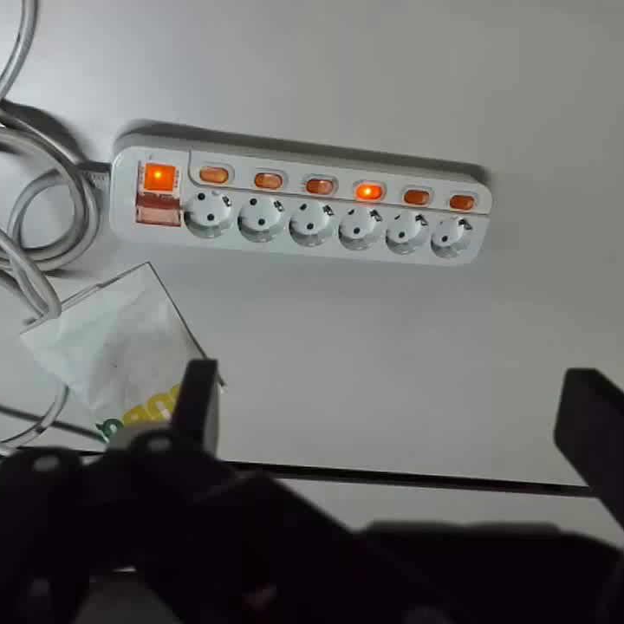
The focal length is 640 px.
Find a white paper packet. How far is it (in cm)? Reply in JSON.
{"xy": [110, 347], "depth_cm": 56.2}
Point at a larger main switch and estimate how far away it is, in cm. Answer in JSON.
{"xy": [160, 178], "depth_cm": 47.3}
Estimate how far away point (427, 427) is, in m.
0.708
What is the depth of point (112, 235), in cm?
52.4
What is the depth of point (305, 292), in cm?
58.6
